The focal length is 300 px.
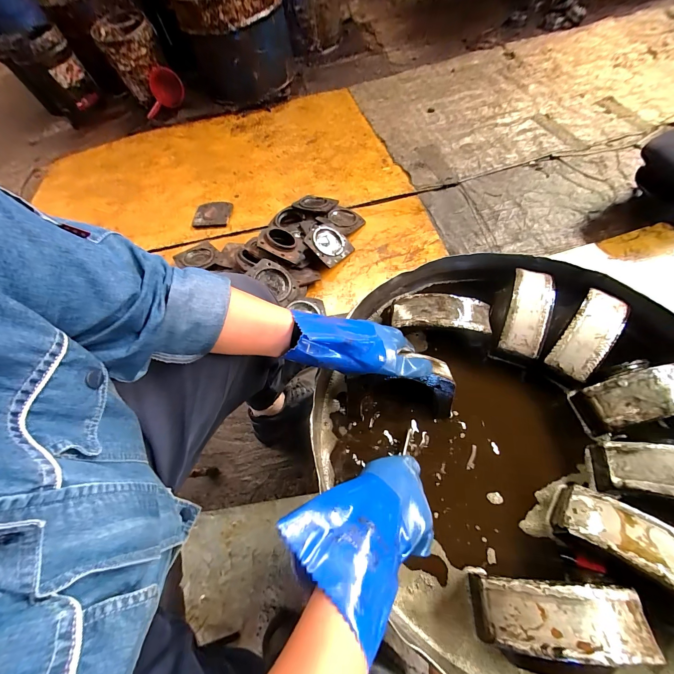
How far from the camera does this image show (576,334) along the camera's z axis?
1.516 ft

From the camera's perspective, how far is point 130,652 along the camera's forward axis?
0.16m

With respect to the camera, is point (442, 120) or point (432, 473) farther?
point (442, 120)

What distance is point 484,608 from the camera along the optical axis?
33.4 cm

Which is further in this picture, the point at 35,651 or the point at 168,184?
the point at 168,184

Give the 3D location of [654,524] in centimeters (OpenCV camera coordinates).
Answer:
(35.7, 21.0, 34.1)

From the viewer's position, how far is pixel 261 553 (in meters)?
0.69

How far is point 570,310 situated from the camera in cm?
51.4

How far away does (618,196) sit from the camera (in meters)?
1.25

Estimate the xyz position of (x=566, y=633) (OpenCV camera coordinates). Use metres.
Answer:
(0.228, 0.295, 0.302)

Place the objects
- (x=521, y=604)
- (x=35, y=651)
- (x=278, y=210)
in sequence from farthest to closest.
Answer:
(x=278, y=210)
(x=521, y=604)
(x=35, y=651)

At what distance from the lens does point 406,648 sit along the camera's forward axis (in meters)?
0.58

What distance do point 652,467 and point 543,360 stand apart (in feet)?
0.57

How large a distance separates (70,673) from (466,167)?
1828 millimetres

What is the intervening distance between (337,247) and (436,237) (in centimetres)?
40.6

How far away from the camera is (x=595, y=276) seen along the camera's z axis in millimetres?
507

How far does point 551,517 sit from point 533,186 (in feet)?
4.59

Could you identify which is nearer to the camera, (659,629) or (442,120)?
(659,629)

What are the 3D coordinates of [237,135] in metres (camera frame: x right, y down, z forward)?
(-0.718, -1.445, 2.179)

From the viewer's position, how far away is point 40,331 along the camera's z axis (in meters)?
0.21

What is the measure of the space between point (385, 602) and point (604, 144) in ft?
6.67

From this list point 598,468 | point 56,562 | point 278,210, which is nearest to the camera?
point 56,562

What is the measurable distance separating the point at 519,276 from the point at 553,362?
0.524 feet
